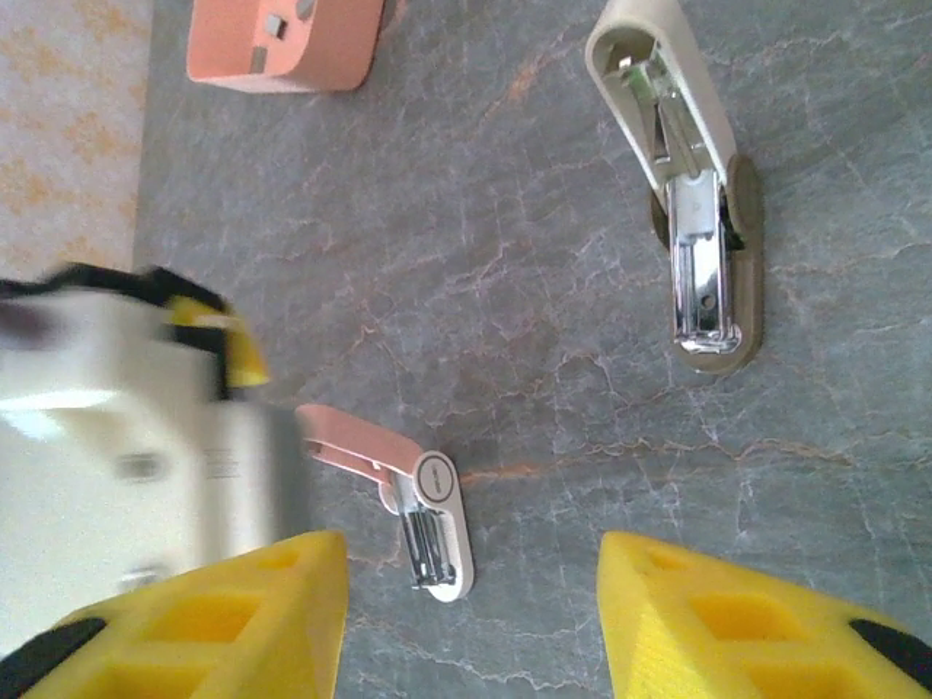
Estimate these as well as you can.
Image vertical correction to aim the gripper at the stapler at <645, 64> = up
fingertip-to-stapler at <645, 64> lateral offset = 4 centimetres right
end effector to the stapler at <645, 64> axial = 9 centimetres
